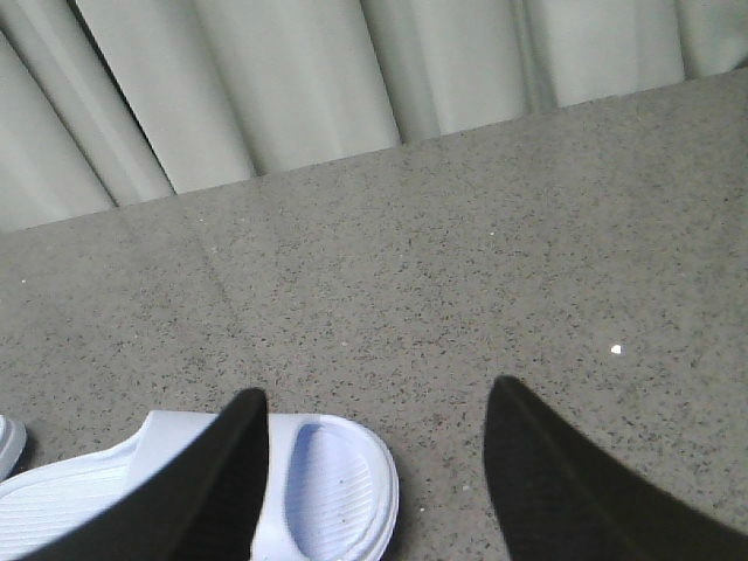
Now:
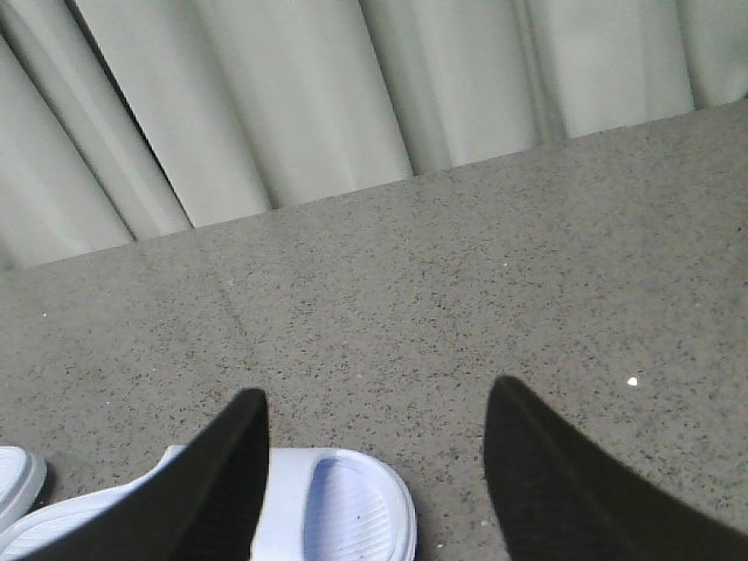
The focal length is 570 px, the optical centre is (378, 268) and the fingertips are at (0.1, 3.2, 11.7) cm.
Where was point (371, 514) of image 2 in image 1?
[353, 479]
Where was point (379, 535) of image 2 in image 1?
[362, 499]
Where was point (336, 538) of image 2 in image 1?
[318, 501]
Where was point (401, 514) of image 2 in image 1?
[384, 479]
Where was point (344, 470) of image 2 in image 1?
[327, 435]
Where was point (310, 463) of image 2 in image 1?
[293, 428]
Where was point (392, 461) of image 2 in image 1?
[375, 426]
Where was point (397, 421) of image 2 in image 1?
[382, 388]
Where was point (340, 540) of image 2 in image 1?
[323, 504]
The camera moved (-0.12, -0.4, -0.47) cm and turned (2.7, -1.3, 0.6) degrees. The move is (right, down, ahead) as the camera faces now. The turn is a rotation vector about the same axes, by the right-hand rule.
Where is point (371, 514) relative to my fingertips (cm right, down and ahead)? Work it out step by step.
Same point in image 1: (353, 479)
Lens distortion: small
With the camera's turn undone = (353, 479) rotated by (-2.7, 1.3, -0.6) degrees = (368, 510)
Shift in y = 510 - 514 = -4 px, too small to triangulate
Depth ≈ 28.3 cm
Right of the camera = (x - centre x) · depth / focal length = (371 - 378) · 28.3 / 570 = -0.3 cm
Down from the camera = (y - centre y) · depth / focal length = (514 - 268) · 28.3 / 570 = 12.2 cm
From the fingertips = (right, down, depth) - fingertips = (-0.3, 12.2, 28.3) - (0.1, 3.2, 11.7) = (-0.4, 9.0, 16.6) cm
Between the fingers? no
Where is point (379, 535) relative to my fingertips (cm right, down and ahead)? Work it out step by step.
Same point in image 1: (362, 499)
Lens distortion: small
With the camera's turn undone = (362, 499) rotated by (-2.7, 1.3, -0.6) degrees = (377, 531)
Shift in y = 531 - 535 = -4 px, too small to triangulate
Depth ≈ 27.1 cm
Right of the camera = (x - centre x) · depth / focal length = (379 - 378) · 27.1 / 570 = 0.0 cm
Down from the camera = (y - centre y) · depth / focal length = (535 - 268) · 27.1 / 570 = 12.7 cm
From the fingertips = (right, down, depth) - fingertips = (0.0, 12.7, 27.1) - (0.1, 3.2, 11.7) = (-0.1, 9.5, 15.4) cm
Between the fingers? no
